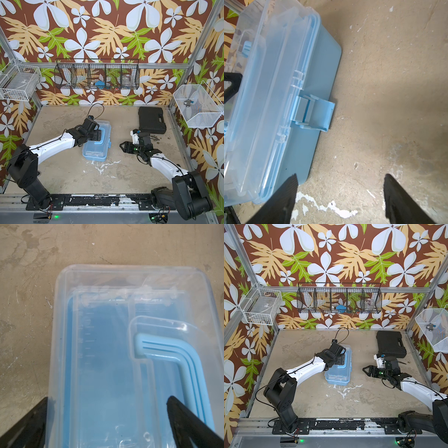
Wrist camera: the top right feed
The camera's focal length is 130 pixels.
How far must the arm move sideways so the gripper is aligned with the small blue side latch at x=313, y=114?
1.6 in to the left
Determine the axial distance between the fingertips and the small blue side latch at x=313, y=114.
roughly 4.2 in
